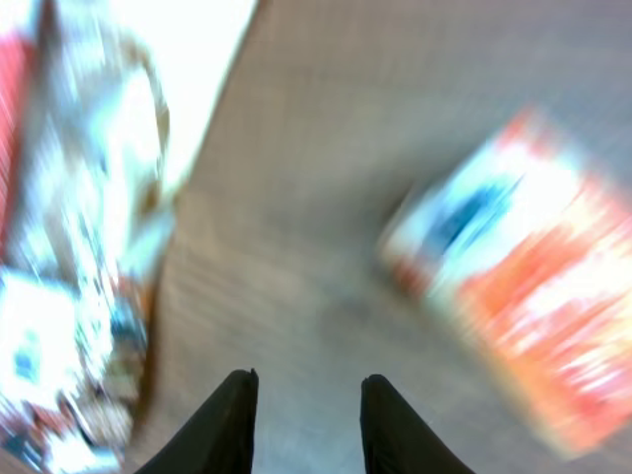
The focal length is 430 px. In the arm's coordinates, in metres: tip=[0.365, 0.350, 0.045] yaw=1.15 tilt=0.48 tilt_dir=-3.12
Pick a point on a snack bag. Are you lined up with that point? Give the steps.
Snack bag: at (586, 303)
Where the gripper would land: (347, 339)
Gap right in the image ≈ 0.074 m
Gap up in the image ≈ 0.016 m
Image right, in the arm's axes = (cos(yaw), sin(yaw)) = (cos(1.15), sin(1.15)) = (0.408, 0.913)
Image up, in the arm's axes = (-sin(yaw), cos(yaw)) = (-0.913, 0.408)
Move = gap right * image right + gap up * image up = 0.074 * (0.408, 0.913) + 0.016 * (-0.913, 0.408) = (0.016, 0.074) m
New position = tip + move = (0.365, 0.350) + (0.016, 0.074) = (0.381, 0.424) m
Length of the move = sqrt(0.016^2 + 0.074^2) = 0.076 m
Lined up (within 0.02 m)? 0.076 >= 0.02, so no
